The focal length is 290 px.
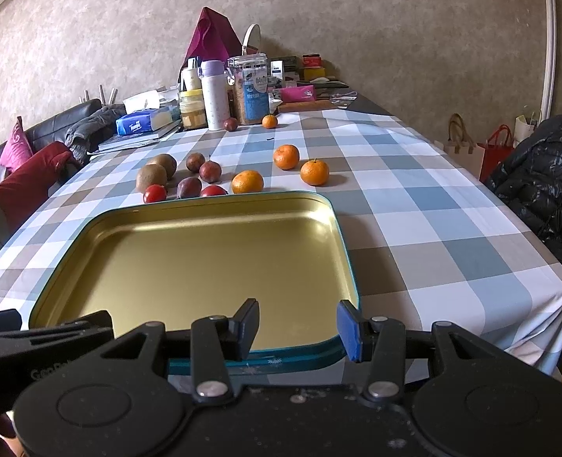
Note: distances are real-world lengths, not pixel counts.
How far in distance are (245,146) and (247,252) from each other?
36.1 centimetres

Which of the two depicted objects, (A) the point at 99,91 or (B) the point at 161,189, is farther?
(A) the point at 99,91

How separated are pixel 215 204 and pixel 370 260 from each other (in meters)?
0.190

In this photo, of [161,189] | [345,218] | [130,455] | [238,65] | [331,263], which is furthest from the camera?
[238,65]

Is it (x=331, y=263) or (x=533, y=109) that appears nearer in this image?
(x=331, y=263)

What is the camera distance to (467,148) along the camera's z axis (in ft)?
5.749

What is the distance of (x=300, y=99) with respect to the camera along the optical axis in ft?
2.953

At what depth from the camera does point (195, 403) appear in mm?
51

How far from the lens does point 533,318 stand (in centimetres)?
19.6

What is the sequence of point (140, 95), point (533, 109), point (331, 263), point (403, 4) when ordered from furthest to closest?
point (533, 109) → point (403, 4) → point (140, 95) → point (331, 263)

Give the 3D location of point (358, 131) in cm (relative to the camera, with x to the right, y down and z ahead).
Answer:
(17.7, -22.6, 63.3)

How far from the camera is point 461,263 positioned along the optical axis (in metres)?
0.256

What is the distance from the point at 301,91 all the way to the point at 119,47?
1.588m

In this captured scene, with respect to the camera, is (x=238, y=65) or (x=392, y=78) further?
(x=392, y=78)

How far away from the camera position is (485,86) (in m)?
1.576

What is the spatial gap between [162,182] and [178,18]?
170.9cm

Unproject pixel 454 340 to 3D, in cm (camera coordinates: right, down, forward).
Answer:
(5.3, 3.5, 7.4)

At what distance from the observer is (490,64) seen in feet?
4.857

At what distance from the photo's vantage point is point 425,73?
1598 millimetres

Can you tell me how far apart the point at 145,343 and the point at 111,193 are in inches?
20.20

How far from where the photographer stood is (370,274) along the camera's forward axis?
0.858ft

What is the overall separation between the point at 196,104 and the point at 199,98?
21mm

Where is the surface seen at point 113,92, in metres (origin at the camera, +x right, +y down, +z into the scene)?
(-1.222, -0.981, 1.696)
